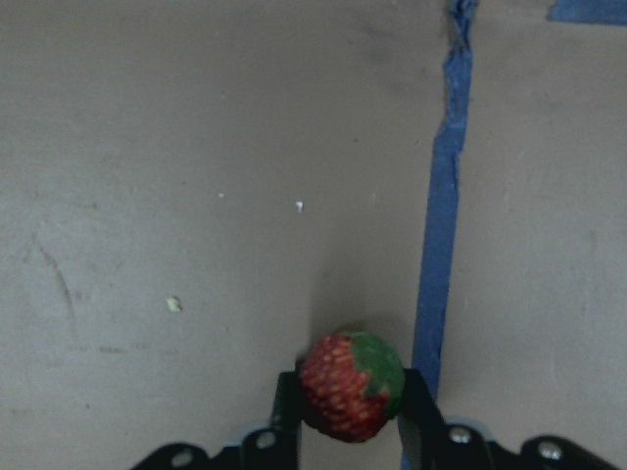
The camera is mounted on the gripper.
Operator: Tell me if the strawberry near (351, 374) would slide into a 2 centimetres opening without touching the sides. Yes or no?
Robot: No.
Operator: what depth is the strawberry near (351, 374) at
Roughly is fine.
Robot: Its depth is about 14 centimetres.
